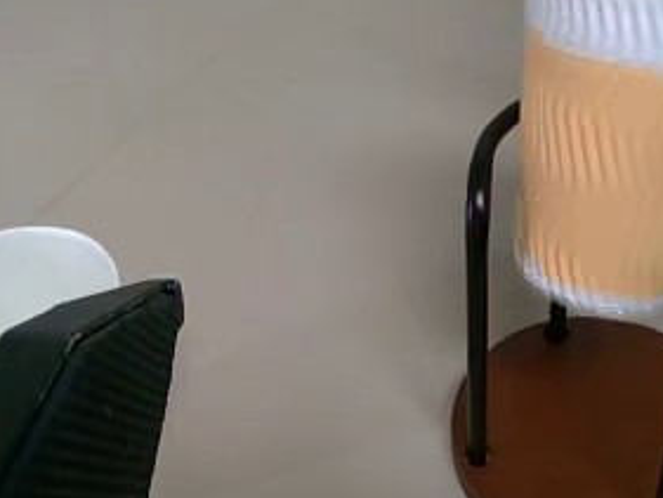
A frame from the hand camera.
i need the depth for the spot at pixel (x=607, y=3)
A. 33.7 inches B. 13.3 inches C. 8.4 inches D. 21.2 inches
C
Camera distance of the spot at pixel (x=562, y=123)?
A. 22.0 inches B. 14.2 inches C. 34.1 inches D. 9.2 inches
D
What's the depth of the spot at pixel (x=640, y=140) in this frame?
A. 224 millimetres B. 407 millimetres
A
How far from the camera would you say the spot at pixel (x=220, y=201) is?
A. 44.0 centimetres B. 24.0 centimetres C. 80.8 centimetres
A
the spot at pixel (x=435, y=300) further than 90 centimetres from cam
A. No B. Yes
A
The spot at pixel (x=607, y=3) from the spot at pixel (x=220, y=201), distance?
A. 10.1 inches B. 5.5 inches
A
